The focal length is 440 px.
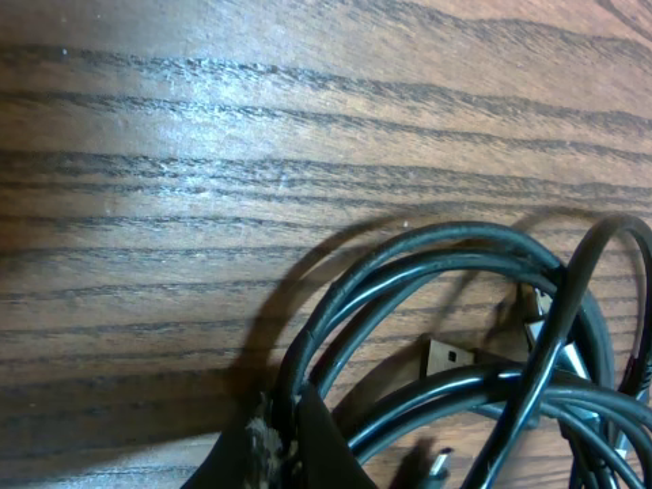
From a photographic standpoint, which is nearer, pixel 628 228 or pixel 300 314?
pixel 300 314

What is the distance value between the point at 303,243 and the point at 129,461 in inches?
2.18

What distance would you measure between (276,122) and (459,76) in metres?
0.047

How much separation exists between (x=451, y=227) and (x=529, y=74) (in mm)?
43

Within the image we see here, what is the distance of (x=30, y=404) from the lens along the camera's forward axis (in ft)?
0.236

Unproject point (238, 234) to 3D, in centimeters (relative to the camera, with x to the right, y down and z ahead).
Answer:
(-1.7, -0.2, 8.4)

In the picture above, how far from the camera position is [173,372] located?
3.30 inches

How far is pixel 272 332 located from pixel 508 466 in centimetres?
11.0

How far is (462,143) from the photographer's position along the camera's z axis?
108 mm

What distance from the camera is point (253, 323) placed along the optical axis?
90 millimetres

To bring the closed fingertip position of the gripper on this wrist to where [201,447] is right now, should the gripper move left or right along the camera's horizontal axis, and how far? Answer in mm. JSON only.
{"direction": "left", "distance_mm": 17}

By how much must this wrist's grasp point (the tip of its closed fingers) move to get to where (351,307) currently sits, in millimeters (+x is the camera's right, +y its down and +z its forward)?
(14, -20, 1)

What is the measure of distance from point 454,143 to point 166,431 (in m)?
0.089

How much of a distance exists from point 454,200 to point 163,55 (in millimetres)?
73

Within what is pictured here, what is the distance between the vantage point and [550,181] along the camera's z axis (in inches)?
5.01

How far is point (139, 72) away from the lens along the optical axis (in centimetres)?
6.9

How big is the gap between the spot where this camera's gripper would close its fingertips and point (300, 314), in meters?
0.019

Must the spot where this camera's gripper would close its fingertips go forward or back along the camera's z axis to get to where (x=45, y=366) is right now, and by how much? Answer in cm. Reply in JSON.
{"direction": "back", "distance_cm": 2.3}

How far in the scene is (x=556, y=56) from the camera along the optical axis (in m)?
0.116

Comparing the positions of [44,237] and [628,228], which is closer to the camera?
[44,237]

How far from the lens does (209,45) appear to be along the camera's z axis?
7.3cm

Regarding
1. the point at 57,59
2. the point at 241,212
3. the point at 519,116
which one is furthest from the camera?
the point at 519,116

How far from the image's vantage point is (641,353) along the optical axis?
172 mm

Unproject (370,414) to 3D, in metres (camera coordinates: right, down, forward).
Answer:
(0.010, 0.041, 0.107)

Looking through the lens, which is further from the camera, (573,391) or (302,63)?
(573,391)

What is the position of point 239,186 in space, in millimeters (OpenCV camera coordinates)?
(-16, -11, 82)

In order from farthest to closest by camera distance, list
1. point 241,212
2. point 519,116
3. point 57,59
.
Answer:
point 519,116 > point 241,212 > point 57,59
